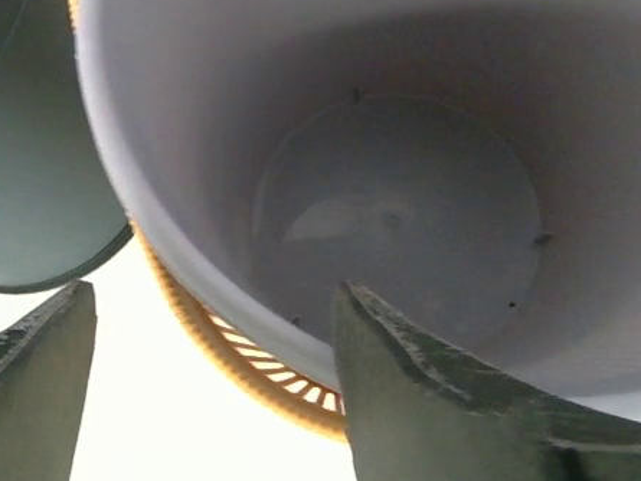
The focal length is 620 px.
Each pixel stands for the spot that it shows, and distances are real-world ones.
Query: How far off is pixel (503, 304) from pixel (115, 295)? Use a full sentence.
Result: The straight-line distance between pixel (115, 295) and pixel (503, 304) is 28.8 cm.
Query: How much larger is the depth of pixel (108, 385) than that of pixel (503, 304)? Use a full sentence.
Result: How much farther pixel (108, 385) is than pixel (503, 304) from the camera: 14.3 cm.
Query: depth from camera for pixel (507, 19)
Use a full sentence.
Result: Along the camera's viewing axis, pixel (507, 19) is 27.6 cm out.
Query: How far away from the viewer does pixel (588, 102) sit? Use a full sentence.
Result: Relative to the camera, pixel (588, 102) sits at a depth of 27.2 cm.
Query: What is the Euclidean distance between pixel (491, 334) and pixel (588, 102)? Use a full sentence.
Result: The real-world distance between pixel (491, 334) and pixel (588, 102) is approximately 10.7 cm.
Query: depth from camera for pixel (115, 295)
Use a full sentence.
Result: Pixel (115, 295) appears at a camera distance of 46.2 cm.
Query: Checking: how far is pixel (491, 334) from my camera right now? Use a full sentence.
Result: The distance between the lens and pixel (491, 334) is 29.8 cm.
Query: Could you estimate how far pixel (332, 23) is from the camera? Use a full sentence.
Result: The distance from the camera to pixel (332, 23) comes out to 28.9 cm.
